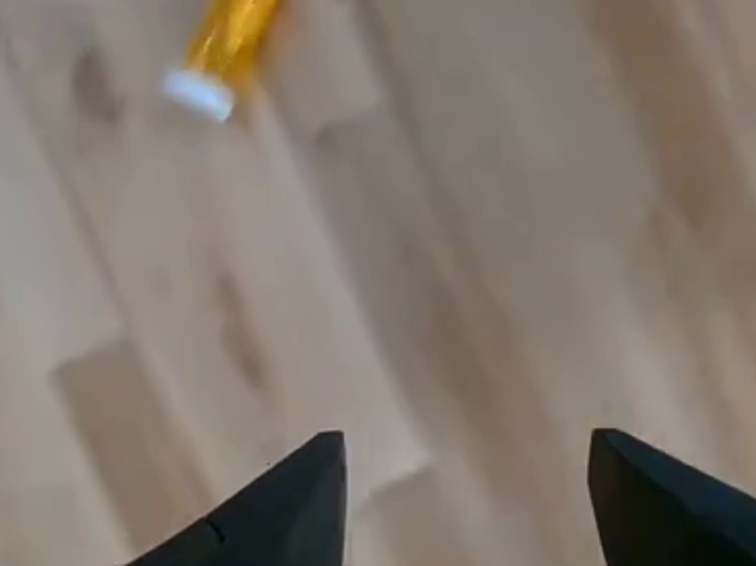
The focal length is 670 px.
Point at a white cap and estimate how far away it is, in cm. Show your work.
Location: (192, 87)
Edge pixels: (166, 74), (232, 107)
Size in pixels = √((232 − 166)² + (107 − 74)²) = 74 px
True size ≈ 2.7 cm
Distance = focal length × true size ÷ size in pixels = 670 × 2.7 ÷ 74 = 24.4 cm
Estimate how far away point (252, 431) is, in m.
0.27
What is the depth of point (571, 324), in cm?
26.8
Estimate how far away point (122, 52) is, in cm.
27.6
